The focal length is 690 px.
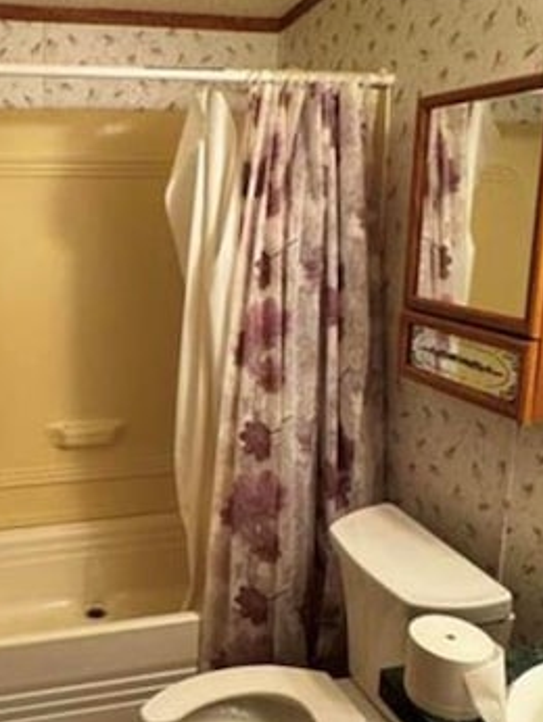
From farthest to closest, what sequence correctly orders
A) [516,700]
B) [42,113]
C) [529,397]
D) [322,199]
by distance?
1. [42,113]
2. [322,199]
3. [529,397]
4. [516,700]

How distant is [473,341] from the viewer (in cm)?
158

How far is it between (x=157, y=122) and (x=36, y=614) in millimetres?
1807

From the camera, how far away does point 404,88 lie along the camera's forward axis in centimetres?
186

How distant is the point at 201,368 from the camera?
1.95 meters

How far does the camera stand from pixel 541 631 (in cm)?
159

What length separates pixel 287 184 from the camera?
1.78m

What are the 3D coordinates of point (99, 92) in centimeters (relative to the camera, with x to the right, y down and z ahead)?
(-61, -94, 230)

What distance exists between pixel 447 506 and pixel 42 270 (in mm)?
1500

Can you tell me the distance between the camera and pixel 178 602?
2.57m

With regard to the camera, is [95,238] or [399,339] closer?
[399,339]

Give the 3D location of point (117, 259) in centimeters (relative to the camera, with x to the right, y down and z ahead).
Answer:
(-58, -38, 249)

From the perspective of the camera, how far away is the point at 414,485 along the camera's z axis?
1.94m

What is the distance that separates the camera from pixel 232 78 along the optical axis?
1705 mm

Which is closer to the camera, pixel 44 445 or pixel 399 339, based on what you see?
pixel 399 339

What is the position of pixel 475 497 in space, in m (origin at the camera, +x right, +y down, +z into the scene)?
(0.43, 0.30, 1.74)

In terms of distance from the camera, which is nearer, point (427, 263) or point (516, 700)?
point (516, 700)

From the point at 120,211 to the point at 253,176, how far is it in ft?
2.85

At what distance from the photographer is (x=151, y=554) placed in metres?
2.63

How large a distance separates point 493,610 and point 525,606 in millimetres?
149

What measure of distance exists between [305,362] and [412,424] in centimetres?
31

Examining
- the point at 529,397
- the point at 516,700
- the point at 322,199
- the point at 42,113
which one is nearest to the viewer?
the point at 516,700

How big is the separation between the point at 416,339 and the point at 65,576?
154 cm
